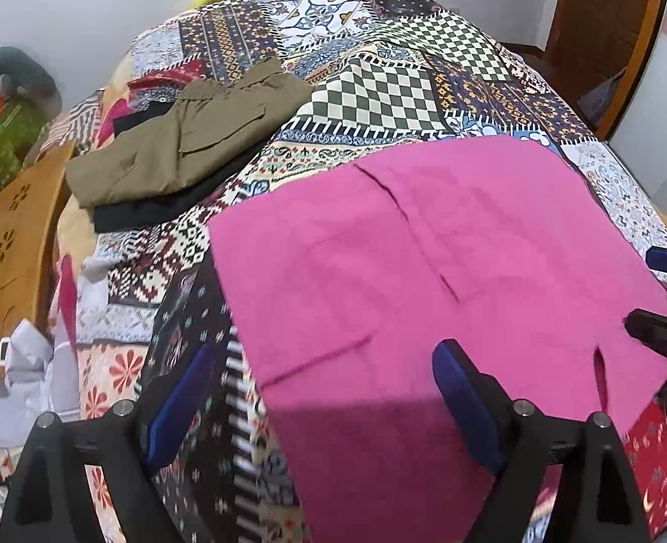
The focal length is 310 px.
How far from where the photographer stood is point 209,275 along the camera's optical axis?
198 mm

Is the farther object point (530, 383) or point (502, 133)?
point (502, 133)

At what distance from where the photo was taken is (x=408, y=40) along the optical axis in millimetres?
336

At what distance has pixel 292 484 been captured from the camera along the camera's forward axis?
0.107 meters

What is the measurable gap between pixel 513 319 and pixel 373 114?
23.8 centimetres

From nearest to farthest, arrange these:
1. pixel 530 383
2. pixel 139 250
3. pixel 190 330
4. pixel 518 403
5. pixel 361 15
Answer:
pixel 518 403, pixel 530 383, pixel 190 330, pixel 139 250, pixel 361 15

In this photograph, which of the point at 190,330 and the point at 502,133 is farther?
the point at 502,133

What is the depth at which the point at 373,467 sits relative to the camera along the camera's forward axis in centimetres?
9.5

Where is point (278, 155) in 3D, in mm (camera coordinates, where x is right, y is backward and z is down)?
(-45, -239, -95)

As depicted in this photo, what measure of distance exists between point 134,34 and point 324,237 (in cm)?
150.3

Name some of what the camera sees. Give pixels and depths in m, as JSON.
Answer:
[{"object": "bed", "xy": [372, 89], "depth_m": 0.279}]

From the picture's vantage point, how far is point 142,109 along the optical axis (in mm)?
398

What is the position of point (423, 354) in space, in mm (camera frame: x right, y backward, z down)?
(36, -117, 33)

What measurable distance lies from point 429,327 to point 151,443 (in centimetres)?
10.9

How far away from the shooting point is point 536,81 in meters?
0.378

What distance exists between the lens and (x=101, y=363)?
21.6 centimetres

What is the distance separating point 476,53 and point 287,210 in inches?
18.81

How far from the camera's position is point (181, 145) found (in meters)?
0.336
